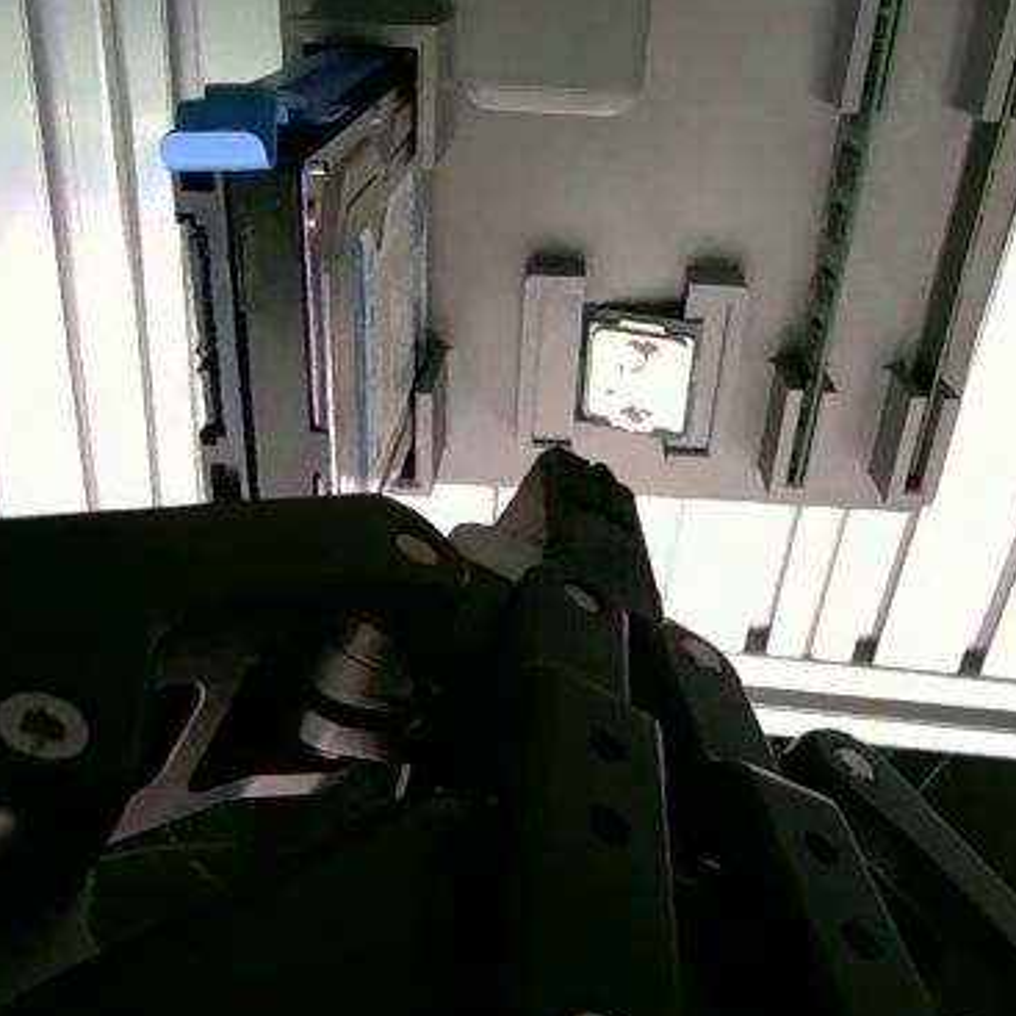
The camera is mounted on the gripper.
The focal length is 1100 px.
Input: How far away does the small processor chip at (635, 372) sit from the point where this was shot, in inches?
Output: It's about 13.1 inches away.
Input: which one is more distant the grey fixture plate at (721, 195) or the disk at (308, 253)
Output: The more distant is the grey fixture plate.
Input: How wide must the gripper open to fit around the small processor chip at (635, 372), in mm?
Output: Around 34 millimetres, I'd say.
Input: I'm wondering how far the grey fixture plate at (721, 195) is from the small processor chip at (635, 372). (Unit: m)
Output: Roughly 0.056 metres in a straight line.
